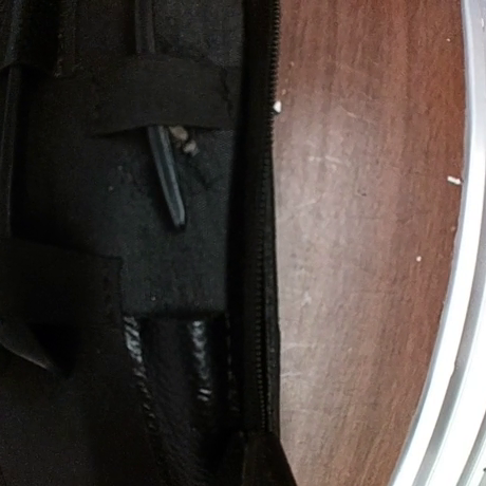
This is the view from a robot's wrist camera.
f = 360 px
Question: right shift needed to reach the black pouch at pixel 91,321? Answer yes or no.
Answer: no

